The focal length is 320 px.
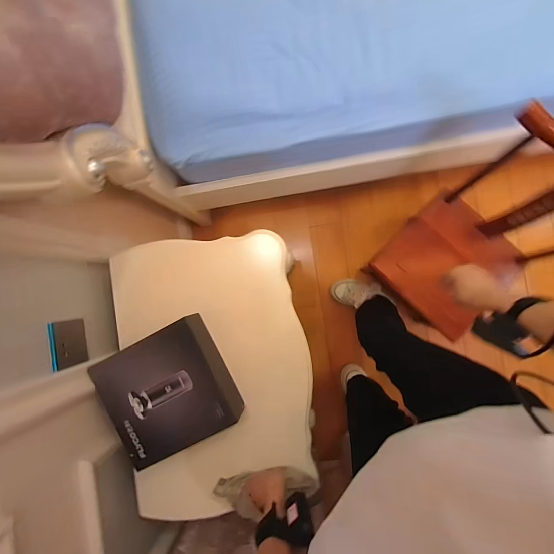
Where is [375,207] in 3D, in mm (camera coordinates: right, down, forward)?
(391, -277, 1295)

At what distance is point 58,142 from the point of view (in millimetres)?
496

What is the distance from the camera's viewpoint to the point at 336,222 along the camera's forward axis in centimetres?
131.1

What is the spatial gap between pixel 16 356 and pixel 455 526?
0.80 m

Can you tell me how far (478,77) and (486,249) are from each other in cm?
65.5

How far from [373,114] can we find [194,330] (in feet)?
2.11

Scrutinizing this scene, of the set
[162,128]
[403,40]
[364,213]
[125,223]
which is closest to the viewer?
[403,40]

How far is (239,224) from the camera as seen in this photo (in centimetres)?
136.0

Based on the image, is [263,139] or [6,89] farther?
[263,139]

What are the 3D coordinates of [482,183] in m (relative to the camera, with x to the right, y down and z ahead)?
(0.796, -0.363, 1.258)

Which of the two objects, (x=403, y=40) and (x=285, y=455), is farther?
(x=403, y=40)

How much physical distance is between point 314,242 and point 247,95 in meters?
0.68

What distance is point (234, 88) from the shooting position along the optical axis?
787 mm

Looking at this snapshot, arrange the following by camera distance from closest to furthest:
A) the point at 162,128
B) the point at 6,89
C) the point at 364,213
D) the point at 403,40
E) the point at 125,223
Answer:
the point at 6,89 → the point at 403,40 → the point at 162,128 → the point at 125,223 → the point at 364,213

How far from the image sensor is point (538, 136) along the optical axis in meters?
0.58

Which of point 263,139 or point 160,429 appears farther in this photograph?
point 263,139

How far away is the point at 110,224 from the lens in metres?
0.93

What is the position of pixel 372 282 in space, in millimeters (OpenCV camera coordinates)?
(360, 20, 1230)

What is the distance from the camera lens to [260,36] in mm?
752

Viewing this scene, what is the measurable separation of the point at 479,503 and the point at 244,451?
1.859 ft

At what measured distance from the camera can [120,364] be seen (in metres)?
0.61

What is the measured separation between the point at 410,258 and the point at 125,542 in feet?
3.39

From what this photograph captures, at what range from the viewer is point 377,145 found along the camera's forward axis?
0.80 m
